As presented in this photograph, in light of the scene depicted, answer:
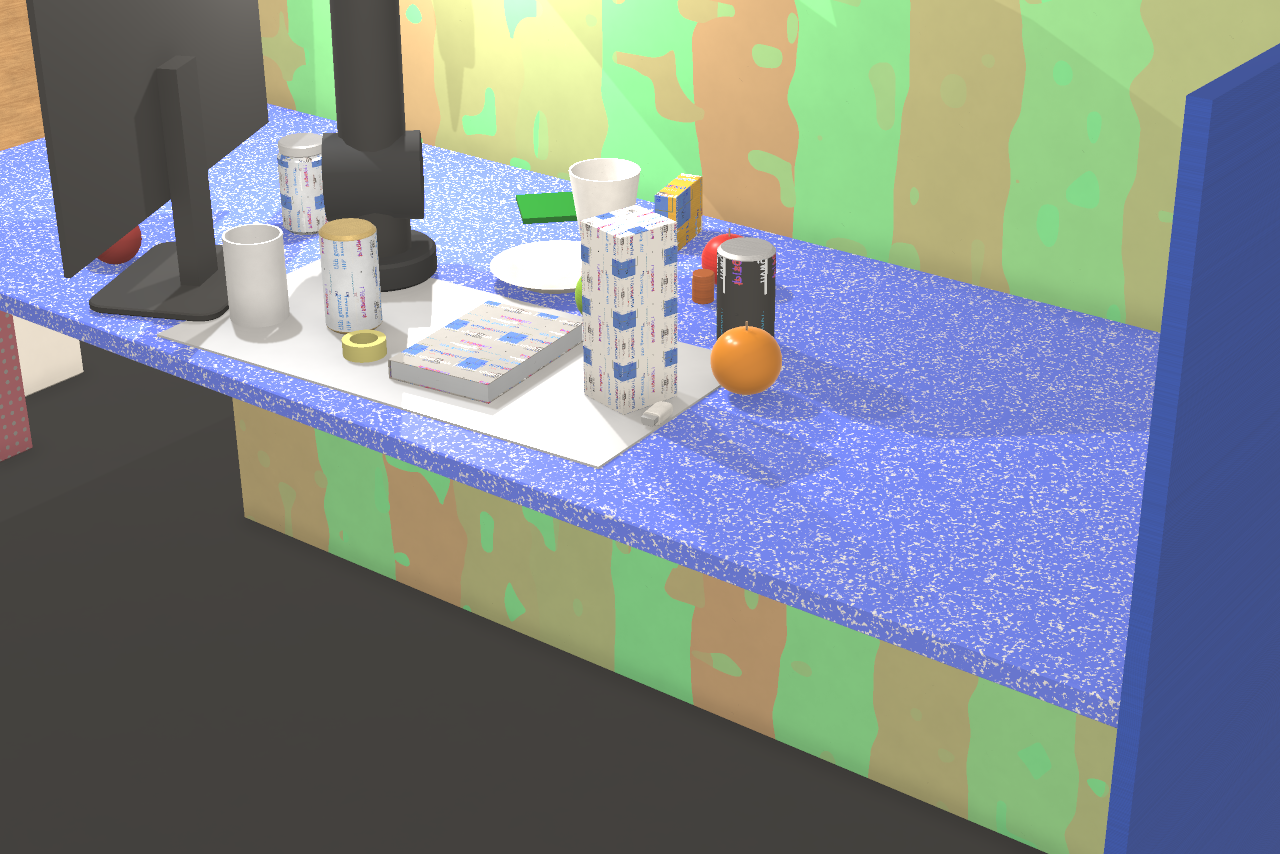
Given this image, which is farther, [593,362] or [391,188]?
[391,188]

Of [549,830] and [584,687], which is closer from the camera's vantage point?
[549,830]

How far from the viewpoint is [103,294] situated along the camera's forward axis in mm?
2523

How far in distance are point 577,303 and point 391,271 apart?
256 millimetres

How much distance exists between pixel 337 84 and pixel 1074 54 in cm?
86.2

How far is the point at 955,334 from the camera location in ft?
7.95

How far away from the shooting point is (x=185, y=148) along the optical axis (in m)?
2.47

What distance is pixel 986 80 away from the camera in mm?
2447

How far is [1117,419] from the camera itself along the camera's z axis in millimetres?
2219

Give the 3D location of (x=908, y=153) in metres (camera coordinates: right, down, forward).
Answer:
(0.327, -0.333, 2.551)

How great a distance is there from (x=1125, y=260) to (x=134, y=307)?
1162 mm

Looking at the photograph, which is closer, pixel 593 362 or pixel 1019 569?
pixel 1019 569

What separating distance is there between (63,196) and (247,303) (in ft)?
0.89

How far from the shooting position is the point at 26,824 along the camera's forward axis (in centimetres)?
288.6

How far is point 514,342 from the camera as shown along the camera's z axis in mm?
2350

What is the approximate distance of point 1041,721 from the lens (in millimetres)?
2736

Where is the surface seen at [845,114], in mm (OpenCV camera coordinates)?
(254, -386, 2588)
